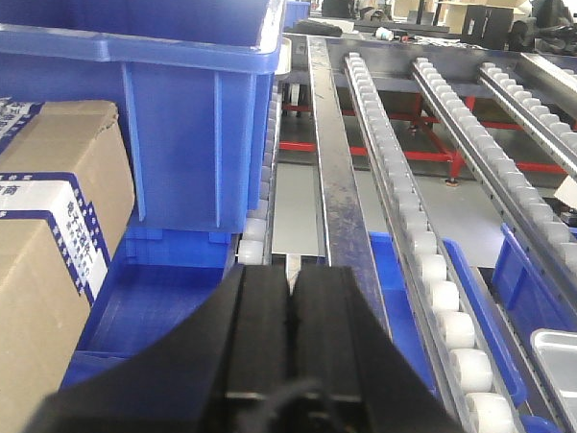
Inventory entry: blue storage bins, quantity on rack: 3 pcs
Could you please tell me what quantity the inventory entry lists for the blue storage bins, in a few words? 3 pcs
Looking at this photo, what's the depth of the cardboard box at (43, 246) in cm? 25
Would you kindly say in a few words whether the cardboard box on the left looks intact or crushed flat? Intact
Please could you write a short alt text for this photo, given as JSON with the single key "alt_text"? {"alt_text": "A gripper's view of a roller rack with blue bins and a cardboard box on the left"}
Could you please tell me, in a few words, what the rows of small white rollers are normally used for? Sliding bins or boxes along
